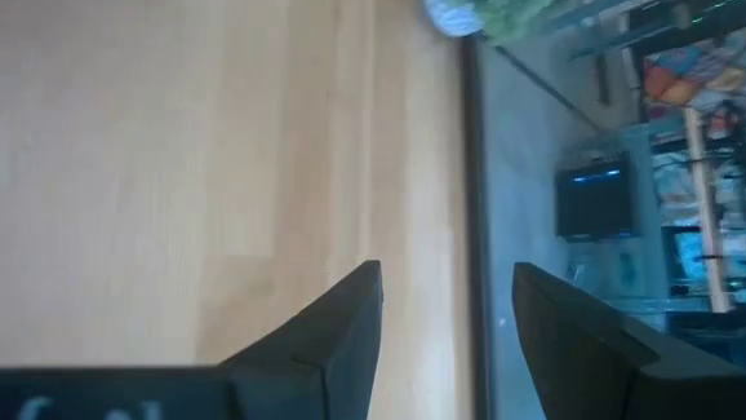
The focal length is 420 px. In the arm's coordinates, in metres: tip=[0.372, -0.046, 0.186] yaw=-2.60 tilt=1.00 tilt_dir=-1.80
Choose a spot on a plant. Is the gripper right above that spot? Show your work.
Plant: pixel (509, 5)
Spot straight below the gripper: (173, 316)
Offset right in the picture ≈ 0.229 m
Offset up in the picture ≈ 0.313 m
Picture right, in the arm's axes = (cos(yaw), sin(yaw)) = (cos(-2.60), sin(-2.60)) = (-0.857, -0.516)
Picture up, in the arm's axes = (-sin(yaw), cos(yaw)) = (0.516, -0.857)
Move = offset right · picture right + offset up · picture up = 0.229 · (-0.857, -0.516) + 0.313 · (0.516, -0.857) = (-0.035, -0.386) m
New position = tip + move = (0.372, -0.046) + (-0.035, -0.386) = (0.337, -0.432) m
Length of the move = √((-0.035)² + (-0.386)²) = 0.388 m
Lined up (within 0.02 m)? 0.388 ≥ 0.02, so no
